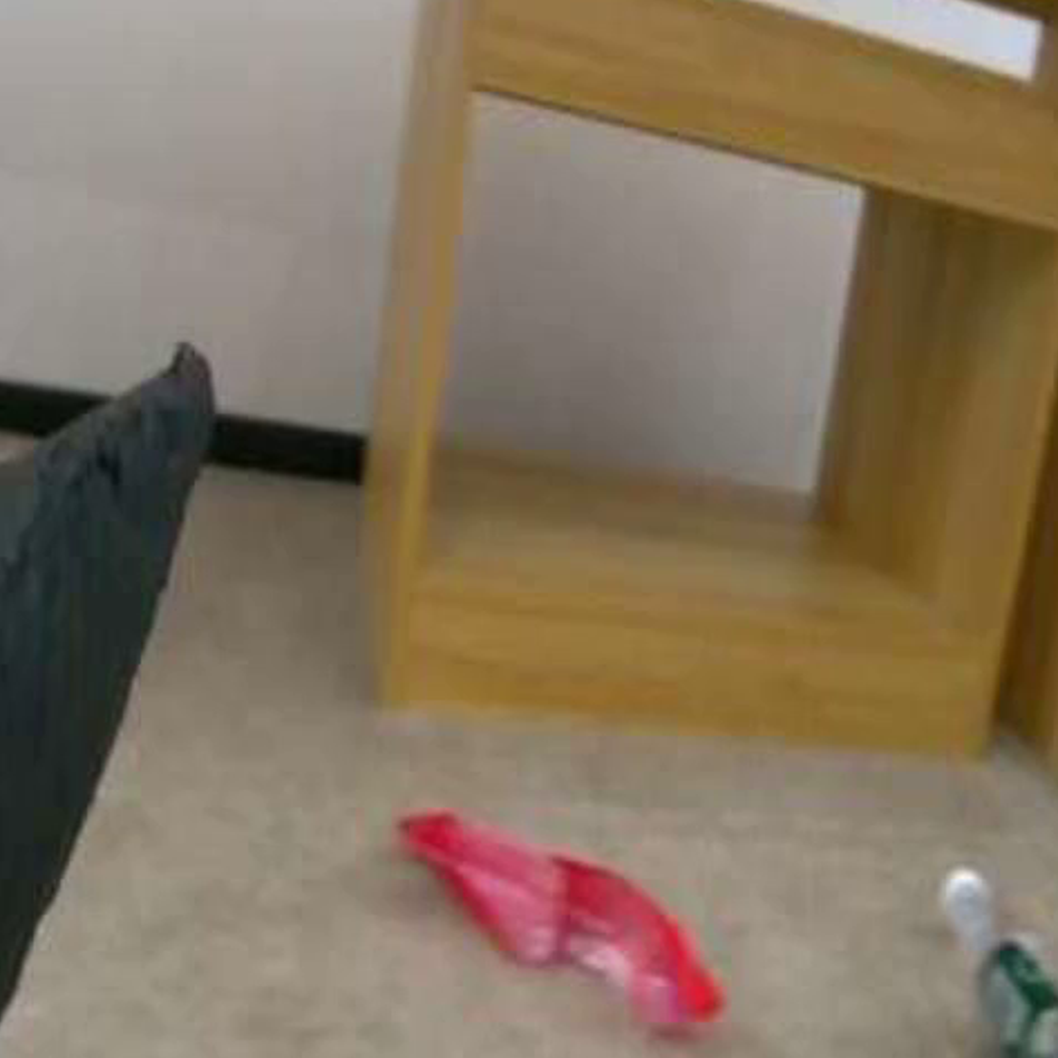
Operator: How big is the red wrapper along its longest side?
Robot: Maybe 22.4 centimeters.
